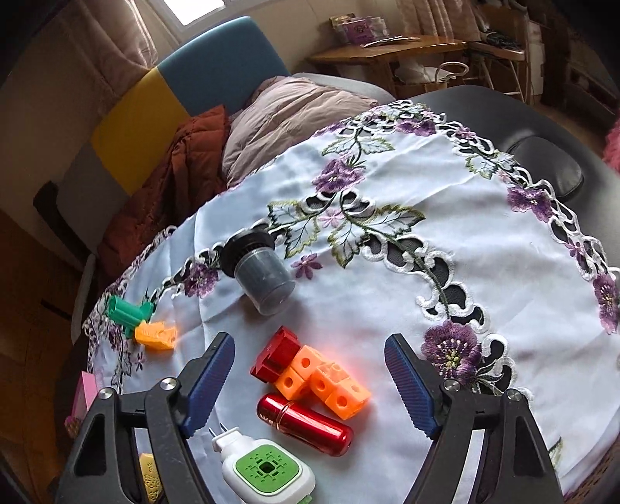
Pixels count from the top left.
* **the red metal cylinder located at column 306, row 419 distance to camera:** 14 cm
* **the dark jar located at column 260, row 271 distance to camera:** 19 cm
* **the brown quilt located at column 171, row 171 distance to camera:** 52 cm
